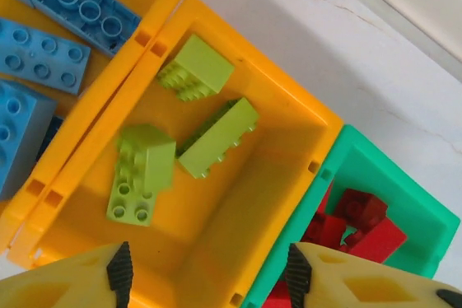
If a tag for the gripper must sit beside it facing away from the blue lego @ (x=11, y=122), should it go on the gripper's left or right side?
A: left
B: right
B

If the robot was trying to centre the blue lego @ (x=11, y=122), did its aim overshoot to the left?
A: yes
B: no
B

